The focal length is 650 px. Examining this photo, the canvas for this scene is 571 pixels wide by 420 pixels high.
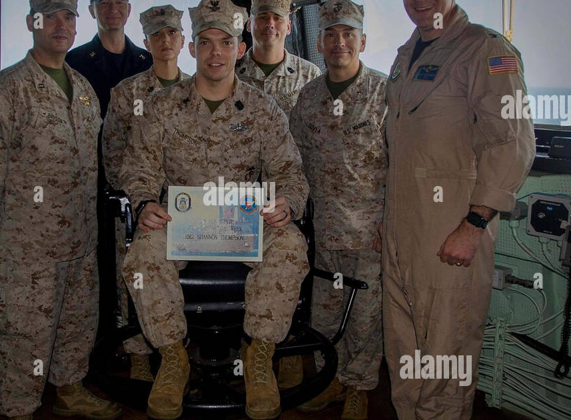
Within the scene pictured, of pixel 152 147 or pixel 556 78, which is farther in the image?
pixel 556 78

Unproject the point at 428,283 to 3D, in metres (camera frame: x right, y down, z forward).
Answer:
(0.49, 0.25, 2.30)

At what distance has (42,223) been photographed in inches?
98.5

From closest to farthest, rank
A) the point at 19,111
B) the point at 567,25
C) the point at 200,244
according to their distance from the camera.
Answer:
the point at 200,244 → the point at 19,111 → the point at 567,25

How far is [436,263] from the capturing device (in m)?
2.27

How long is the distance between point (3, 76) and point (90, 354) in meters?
1.18

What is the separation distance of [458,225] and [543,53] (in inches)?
51.9

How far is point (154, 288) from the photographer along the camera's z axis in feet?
6.52

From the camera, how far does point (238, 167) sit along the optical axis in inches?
93.7

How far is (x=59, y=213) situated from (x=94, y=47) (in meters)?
1.27

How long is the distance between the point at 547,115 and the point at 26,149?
7.71ft

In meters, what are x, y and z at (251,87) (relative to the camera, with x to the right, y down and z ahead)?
(-0.13, -0.46, 2.46)

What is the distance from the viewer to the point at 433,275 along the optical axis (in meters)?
2.28

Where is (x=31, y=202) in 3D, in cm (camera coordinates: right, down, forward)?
(-99, -3, 249)

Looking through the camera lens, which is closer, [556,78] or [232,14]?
[232,14]

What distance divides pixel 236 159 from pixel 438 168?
2.32 feet

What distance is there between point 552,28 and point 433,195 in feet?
4.32

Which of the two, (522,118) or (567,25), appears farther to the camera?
(567,25)

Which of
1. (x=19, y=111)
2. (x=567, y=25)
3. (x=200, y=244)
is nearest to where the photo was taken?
(x=200, y=244)

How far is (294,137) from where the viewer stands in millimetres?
2971

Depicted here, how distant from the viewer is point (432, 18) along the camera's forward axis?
2309 millimetres

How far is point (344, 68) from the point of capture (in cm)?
278

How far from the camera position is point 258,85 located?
316 cm
